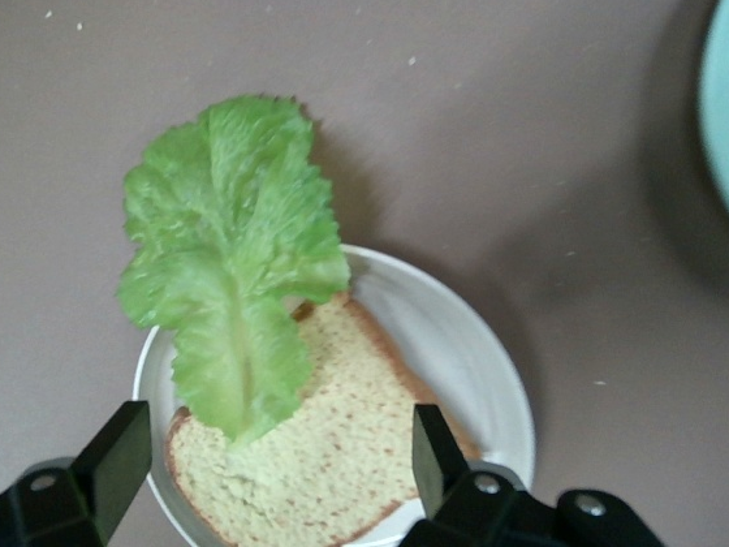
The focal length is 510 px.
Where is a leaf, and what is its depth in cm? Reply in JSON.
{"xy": [233, 284], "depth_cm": 21.0}
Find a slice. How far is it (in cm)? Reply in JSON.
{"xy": [330, 443], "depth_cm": 24.9}
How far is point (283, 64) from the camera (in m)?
0.24
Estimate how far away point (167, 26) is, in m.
0.25
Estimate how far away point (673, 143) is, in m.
0.21
